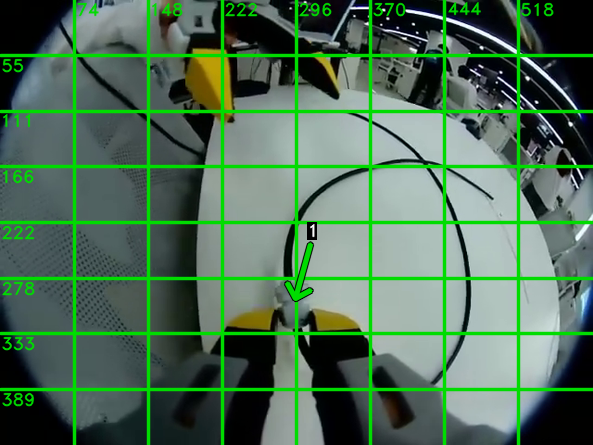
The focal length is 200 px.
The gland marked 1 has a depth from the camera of 11.5 cm.
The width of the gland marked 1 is 1.9 cm.
